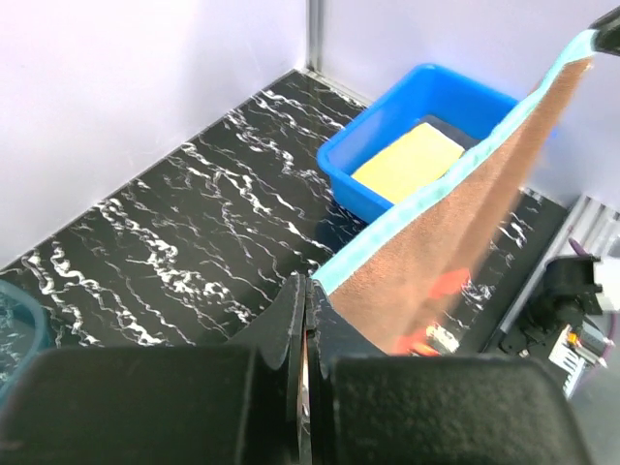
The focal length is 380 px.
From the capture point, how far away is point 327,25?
37.17 inches

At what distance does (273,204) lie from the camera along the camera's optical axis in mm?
768

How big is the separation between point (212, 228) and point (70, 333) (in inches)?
11.73

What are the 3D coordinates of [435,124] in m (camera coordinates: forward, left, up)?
(0.859, -0.283, 0.255)

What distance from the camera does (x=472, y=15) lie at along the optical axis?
0.71 m

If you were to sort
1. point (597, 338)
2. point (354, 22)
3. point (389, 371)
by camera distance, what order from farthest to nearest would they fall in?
point (354, 22) > point (597, 338) > point (389, 371)

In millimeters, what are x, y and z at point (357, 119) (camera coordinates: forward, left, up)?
(720, -89, 222)

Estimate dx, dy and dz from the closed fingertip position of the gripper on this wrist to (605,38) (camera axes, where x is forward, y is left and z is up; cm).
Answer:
(6.4, -17.0, 13.2)

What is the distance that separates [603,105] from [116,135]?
89.2 centimetres

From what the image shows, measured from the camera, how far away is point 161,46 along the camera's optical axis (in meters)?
0.69

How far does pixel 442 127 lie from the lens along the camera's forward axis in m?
0.85

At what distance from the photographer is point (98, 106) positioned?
65.7cm

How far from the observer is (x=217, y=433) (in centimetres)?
3.0

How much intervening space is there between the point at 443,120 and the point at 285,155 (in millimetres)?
374

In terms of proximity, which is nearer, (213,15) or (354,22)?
(213,15)

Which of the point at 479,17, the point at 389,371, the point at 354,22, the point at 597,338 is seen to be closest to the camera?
the point at 389,371

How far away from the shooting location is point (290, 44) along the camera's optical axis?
0.96m

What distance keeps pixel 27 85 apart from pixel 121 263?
1.036ft

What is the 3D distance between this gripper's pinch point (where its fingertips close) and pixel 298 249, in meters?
0.56

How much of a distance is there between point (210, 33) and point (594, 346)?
0.90 m

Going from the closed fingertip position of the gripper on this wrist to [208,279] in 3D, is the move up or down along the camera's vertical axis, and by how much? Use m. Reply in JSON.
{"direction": "down", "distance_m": 0.059}

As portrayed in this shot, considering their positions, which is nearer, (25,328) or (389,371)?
(389,371)

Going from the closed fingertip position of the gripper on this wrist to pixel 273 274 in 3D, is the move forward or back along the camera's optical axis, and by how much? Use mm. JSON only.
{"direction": "forward", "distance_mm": 535}

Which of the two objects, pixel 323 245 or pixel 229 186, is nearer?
pixel 323 245

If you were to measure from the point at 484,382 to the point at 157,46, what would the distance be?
797mm

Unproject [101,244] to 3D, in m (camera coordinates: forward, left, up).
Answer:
(0.716, 0.401, -0.016)

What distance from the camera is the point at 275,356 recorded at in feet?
0.23
